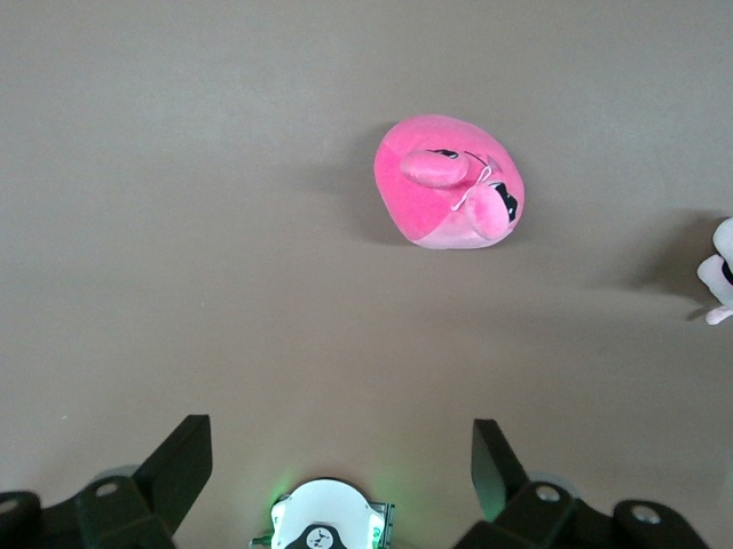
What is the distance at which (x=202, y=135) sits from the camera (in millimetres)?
590

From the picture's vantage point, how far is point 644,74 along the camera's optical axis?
1.764ft

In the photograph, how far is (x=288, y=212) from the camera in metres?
0.608

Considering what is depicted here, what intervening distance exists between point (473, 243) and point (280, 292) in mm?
292

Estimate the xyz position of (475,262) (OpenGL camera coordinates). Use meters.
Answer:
(0.145, 0.023, -0.609)

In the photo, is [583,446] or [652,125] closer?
[652,125]

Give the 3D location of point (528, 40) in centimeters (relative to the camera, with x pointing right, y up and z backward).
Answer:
(19.4, 29.2, -53.7)

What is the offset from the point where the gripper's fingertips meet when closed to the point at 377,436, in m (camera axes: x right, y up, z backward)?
(0.022, -0.180, -0.520)

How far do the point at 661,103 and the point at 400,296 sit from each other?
16.08 inches

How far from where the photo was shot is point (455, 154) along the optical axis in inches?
15.96

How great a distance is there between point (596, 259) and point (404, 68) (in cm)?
35.6

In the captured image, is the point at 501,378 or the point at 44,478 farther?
the point at 44,478

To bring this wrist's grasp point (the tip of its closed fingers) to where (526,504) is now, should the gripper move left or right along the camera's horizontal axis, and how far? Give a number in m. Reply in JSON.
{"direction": "right", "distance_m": 0.046}

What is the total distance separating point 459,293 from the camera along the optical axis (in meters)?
0.620

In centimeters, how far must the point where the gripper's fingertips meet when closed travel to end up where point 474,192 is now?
30.1

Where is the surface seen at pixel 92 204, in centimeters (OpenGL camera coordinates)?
(-39.3, 10.7, -62.3)

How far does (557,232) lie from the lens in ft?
1.940

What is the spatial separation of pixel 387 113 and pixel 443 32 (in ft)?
0.382

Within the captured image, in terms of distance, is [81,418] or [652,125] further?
[81,418]

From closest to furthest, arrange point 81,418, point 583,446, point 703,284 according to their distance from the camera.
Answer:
1. point 703,284
2. point 583,446
3. point 81,418

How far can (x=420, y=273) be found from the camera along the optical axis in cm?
61.7

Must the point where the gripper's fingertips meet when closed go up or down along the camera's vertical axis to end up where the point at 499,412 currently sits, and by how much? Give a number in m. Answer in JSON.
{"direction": "down", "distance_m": 0.136}

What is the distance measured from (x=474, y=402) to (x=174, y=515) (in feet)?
1.920

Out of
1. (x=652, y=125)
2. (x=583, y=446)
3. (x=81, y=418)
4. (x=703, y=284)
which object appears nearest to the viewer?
(x=652, y=125)

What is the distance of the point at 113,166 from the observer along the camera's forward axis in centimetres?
60.8

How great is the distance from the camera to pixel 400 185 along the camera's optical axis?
0.470 metres

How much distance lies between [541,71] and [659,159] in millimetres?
189
